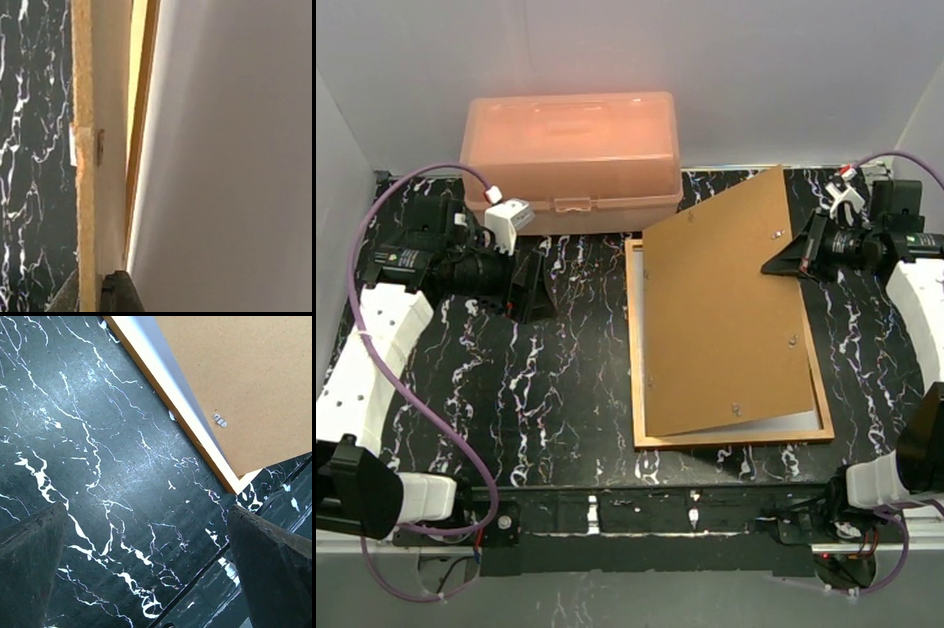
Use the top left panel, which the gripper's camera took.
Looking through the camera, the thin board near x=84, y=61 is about 8.9 cm away.
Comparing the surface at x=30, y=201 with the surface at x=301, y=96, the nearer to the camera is the surface at x=301, y=96.
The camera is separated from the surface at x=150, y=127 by 42.5 cm.
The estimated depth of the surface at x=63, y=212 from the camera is 51.7 cm.
